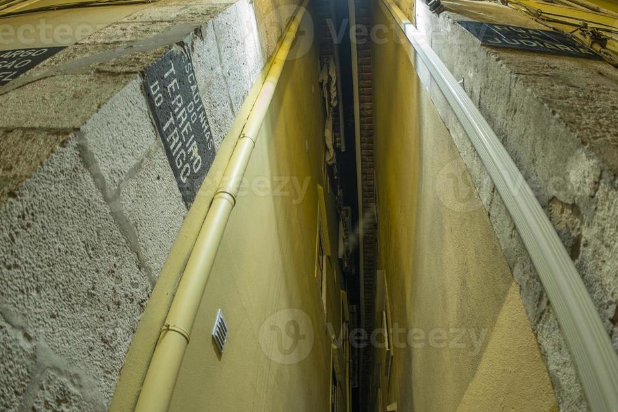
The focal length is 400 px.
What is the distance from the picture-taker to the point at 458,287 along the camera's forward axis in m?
2.51

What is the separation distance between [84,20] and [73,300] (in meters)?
2.85

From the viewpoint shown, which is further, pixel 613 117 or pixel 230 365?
pixel 230 365

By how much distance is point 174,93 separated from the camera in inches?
69.0

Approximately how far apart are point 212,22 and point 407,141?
265cm

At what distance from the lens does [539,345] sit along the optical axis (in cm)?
134

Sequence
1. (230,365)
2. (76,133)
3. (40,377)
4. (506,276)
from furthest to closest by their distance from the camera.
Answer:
(230,365) → (506,276) → (76,133) → (40,377)

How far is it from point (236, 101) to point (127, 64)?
1.00 meters

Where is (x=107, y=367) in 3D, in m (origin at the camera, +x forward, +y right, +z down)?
(1.23, -0.60, 0.48)

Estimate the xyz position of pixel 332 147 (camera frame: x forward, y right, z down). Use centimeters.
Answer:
(757, 48, -112)

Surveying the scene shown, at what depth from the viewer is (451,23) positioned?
7.40 ft

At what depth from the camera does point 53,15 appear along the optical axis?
3535 millimetres

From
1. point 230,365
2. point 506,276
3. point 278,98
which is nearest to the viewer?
point 506,276

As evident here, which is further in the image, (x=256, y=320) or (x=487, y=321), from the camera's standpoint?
(x=256, y=320)

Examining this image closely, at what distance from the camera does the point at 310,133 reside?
19.6 ft

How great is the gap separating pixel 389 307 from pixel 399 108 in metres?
3.69

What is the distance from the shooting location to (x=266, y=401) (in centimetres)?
296

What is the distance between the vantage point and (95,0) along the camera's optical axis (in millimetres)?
3743

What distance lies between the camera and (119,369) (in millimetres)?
1292

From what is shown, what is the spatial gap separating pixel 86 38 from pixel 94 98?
0.96 m

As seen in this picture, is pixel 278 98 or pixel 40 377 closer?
pixel 40 377

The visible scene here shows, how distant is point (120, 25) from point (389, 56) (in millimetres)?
3646

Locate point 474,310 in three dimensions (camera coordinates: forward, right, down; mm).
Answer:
(2149, 922, 577)
